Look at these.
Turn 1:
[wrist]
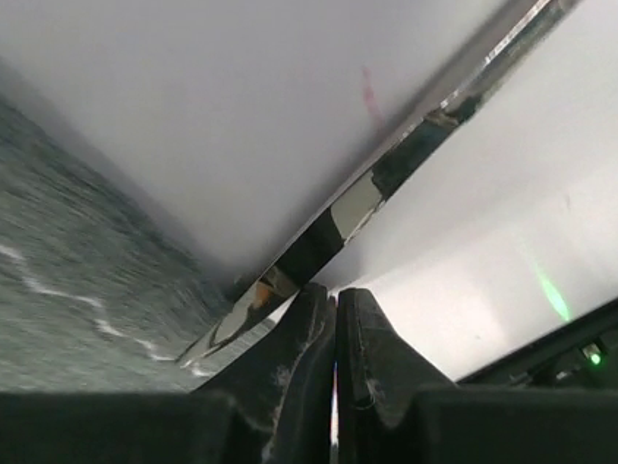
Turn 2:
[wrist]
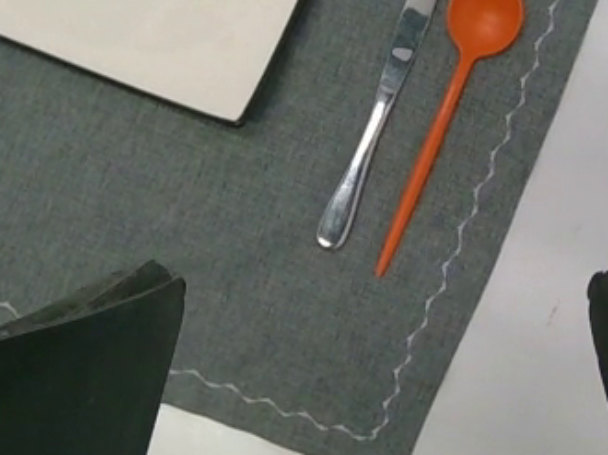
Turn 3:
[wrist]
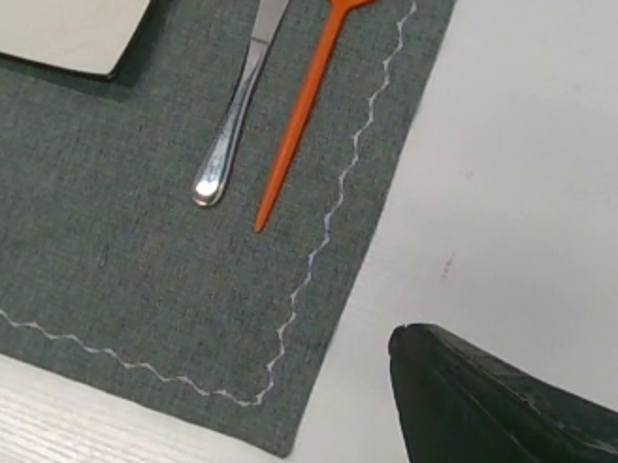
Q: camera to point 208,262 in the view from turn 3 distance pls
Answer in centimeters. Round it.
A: 39 cm
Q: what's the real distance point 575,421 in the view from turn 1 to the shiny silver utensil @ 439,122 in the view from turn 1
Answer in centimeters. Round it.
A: 8 cm
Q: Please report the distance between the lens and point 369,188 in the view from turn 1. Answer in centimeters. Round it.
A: 12 cm
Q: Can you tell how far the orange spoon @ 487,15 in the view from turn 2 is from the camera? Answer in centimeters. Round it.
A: 38 cm
